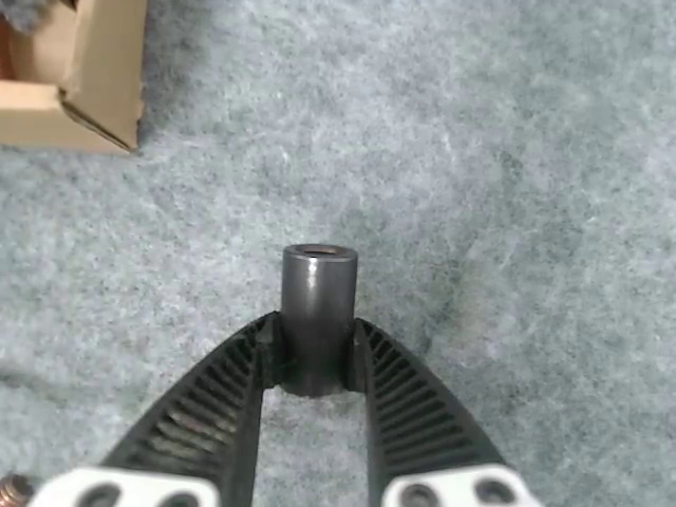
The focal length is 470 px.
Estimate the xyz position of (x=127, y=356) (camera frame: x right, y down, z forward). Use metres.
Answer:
(-0.063, 0.029, 0.137)

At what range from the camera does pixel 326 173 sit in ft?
0.47

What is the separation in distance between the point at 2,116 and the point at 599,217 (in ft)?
0.52

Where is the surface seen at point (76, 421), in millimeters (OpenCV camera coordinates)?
(-77, 47, 135)

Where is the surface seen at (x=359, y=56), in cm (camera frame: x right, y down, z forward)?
(0.3, -6.0, 14.5)

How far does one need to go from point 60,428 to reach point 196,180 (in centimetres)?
8.0

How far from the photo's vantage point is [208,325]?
139 mm

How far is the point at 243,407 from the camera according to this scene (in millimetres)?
92

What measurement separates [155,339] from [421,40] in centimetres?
11.9

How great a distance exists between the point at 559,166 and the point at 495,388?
69 mm

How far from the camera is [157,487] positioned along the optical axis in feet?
0.23

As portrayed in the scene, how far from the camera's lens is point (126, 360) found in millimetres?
137

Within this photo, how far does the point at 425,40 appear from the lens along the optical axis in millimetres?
145

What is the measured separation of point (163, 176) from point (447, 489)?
11.3cm

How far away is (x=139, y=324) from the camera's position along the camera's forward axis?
138 millimetres

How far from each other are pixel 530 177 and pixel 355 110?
5.7cm

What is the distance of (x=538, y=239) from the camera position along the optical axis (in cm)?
14.3

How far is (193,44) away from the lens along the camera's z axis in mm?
143
